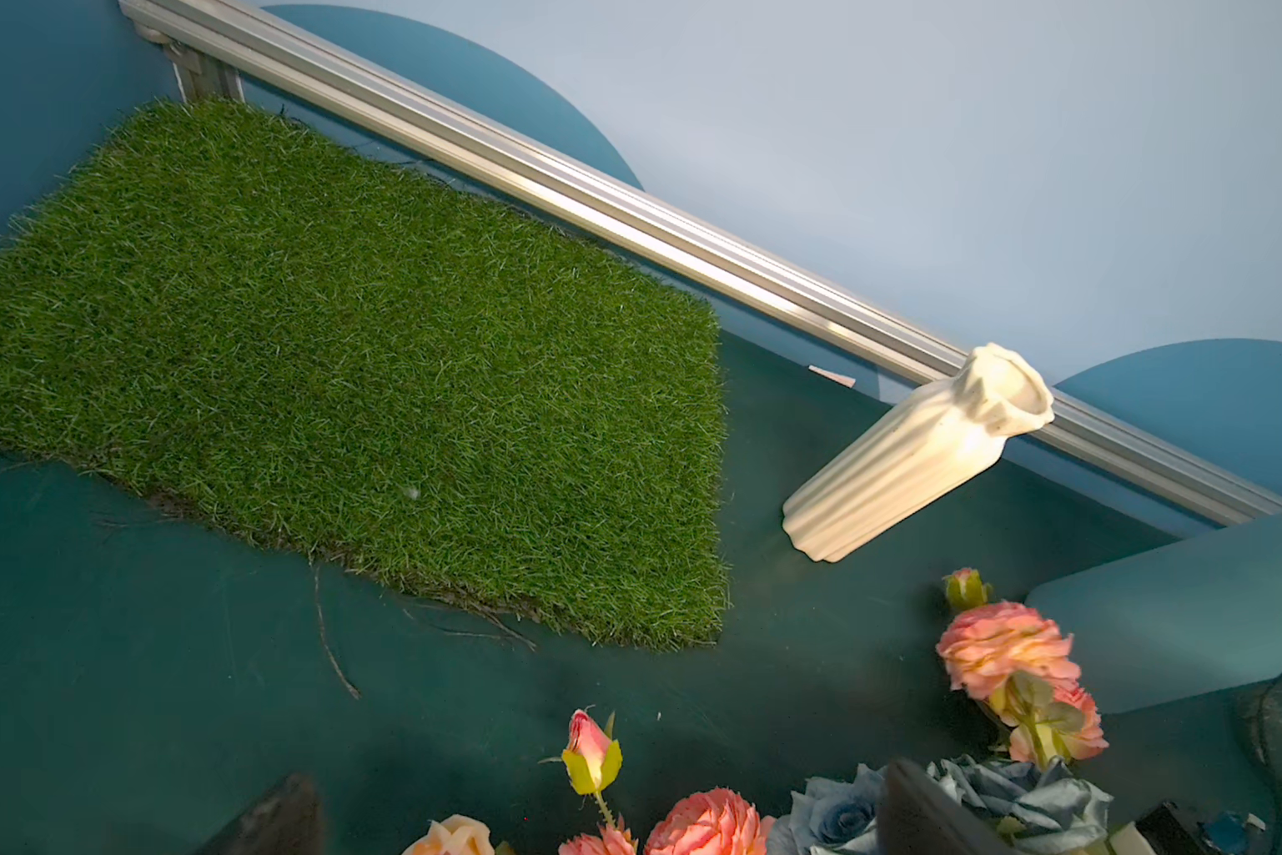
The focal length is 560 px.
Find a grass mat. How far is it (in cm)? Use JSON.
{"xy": [327, 367], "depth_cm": 36.4}
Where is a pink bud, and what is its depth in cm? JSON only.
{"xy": [592, 751], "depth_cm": 26.4}
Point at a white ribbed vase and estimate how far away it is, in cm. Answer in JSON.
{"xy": [916, 450], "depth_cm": 31.5}
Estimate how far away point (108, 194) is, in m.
0.38
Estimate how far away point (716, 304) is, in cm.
49.7
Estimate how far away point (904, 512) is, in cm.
34.9
